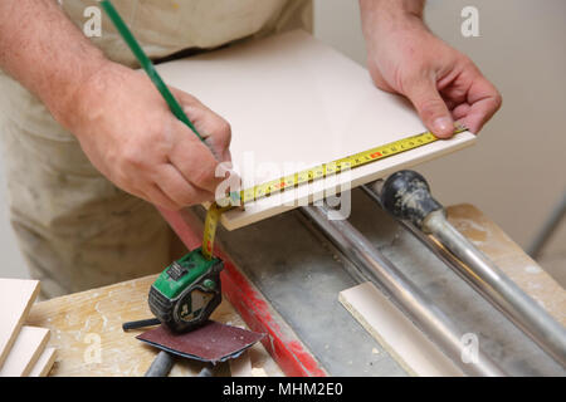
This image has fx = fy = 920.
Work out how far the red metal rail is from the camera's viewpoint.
roughly 90.2 cm
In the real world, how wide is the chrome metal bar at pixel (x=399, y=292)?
roughly 2.4 cm
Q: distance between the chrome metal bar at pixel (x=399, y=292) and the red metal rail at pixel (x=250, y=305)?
roughly 14.6 cm
